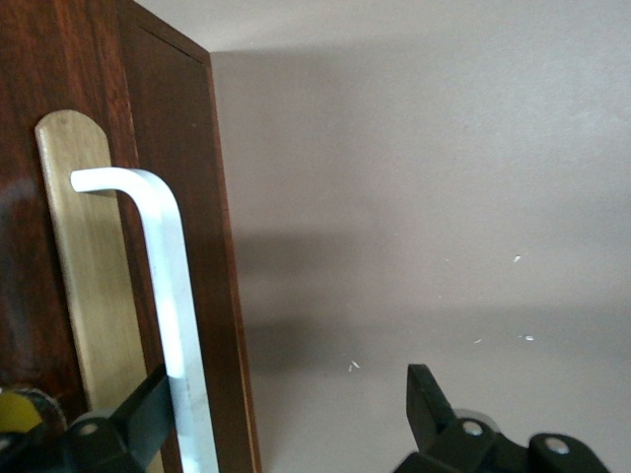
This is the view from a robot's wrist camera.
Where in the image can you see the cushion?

I don't see a cushion.

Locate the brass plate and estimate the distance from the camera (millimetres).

[84, 276], 135 mm

